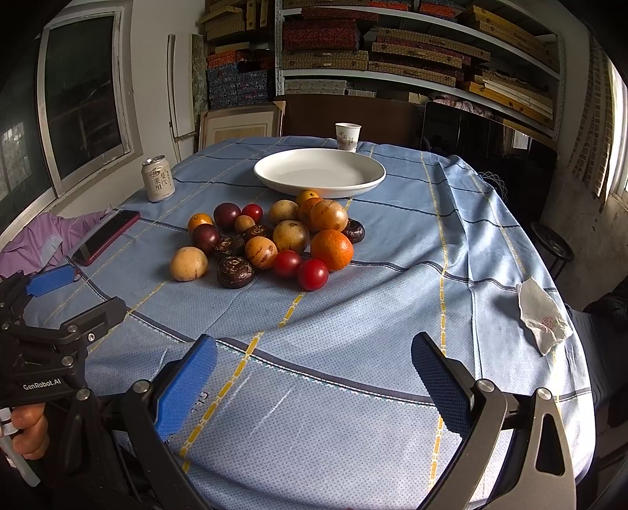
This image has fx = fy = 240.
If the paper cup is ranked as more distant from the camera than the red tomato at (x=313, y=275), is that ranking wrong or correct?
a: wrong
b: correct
b
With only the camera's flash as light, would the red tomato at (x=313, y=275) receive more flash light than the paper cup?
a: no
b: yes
b
